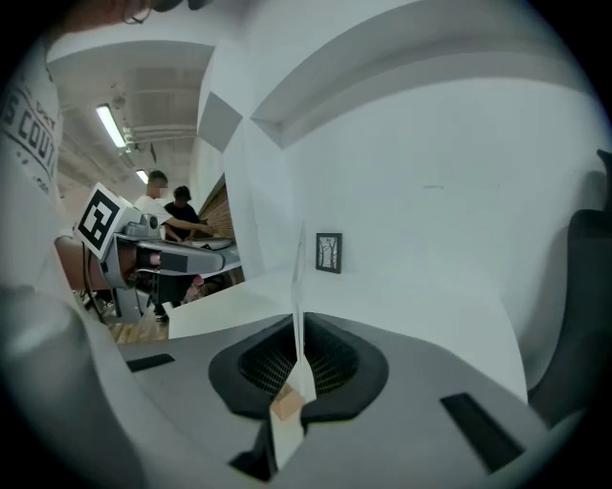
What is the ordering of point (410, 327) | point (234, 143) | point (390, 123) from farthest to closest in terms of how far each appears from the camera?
point (234, 143), point (390, 123), point (410, 327)

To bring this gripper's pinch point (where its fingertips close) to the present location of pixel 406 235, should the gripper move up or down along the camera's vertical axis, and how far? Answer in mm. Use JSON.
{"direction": "up", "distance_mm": 75}

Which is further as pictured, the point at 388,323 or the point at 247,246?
the point at 247,246

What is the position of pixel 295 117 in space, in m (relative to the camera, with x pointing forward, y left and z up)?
(0.531, 0.042, 0.565)

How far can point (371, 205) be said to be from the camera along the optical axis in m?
0.419

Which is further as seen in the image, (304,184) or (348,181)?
(304,184)

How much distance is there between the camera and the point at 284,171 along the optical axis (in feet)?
2.157

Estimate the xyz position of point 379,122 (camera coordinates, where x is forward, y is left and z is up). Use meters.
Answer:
(0.323, -0.219, 0.354)

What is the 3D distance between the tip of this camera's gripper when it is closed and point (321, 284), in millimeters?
391

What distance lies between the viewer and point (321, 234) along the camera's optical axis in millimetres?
576

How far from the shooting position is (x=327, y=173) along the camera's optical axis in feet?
1.652

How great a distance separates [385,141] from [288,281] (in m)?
0.558

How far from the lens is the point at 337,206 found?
0.511 metres

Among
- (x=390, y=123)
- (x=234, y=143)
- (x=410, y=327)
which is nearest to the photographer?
(x=410, y=327)

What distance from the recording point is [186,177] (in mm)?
3574

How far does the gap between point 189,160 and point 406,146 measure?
4.998 meters

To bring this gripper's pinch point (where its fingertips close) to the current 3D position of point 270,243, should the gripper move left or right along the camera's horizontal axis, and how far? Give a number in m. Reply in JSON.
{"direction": "left", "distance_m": 0.148}

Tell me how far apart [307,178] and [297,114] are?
308 millimetres

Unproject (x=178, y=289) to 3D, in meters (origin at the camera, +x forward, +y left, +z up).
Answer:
(0.160, 0.177, -0.066)

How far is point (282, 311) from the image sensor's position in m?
0.363

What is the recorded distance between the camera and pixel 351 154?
1.367 ft

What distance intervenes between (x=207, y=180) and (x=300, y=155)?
1.577 m

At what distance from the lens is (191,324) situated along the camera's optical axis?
1.024 ft

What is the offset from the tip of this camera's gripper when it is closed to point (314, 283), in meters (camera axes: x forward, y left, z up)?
(0.388, -0.041, -0.087)

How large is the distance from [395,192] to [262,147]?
1.892 feet

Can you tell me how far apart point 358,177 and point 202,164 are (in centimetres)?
230.2

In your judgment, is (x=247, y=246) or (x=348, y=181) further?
(x=247, y=246)
